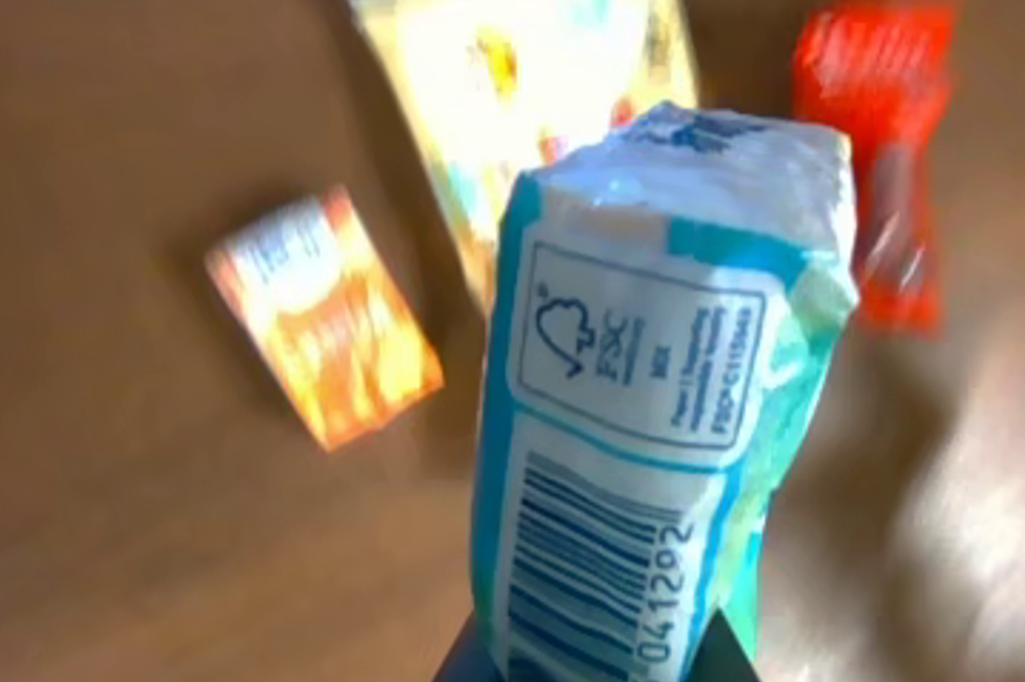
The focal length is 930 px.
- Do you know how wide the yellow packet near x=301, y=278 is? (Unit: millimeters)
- 51 mm
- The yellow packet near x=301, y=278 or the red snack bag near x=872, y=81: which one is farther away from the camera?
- the red snack bag
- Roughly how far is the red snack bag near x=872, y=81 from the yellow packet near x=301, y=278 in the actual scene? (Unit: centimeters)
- 24.5 cm
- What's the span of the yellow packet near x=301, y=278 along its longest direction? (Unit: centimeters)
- 8.4 cm
